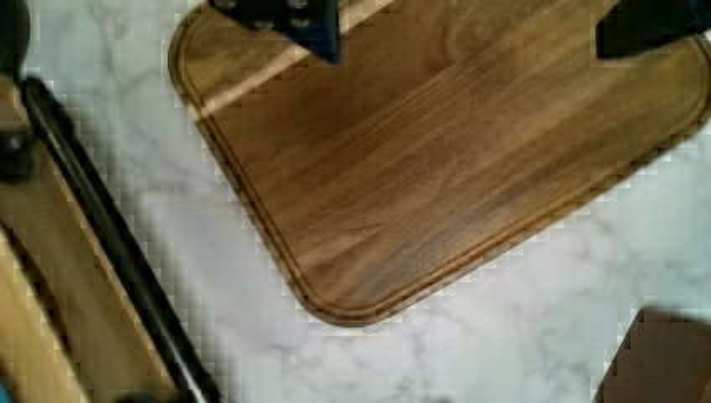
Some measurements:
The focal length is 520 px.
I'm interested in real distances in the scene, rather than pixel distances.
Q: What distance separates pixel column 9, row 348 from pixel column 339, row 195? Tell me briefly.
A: About 24 cm.
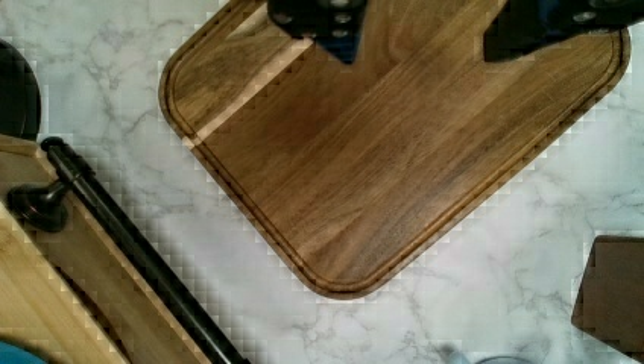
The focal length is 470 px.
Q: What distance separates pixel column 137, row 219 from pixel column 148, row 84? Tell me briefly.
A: About 14 cm.
